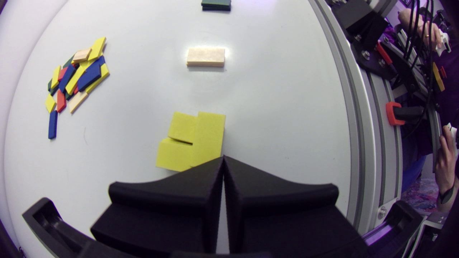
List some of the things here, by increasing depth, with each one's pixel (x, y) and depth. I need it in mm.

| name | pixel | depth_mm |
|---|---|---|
| yellow block | [173, 154] | 119 |
| yellow block | [207, 145] | 119 |
| yellow block | [182, 127] | 127 |
| blue block | [93, 73] | 158 |
| yellow block | [104, 72] | 163 |
| yellow block | [96, 48] | 169 |

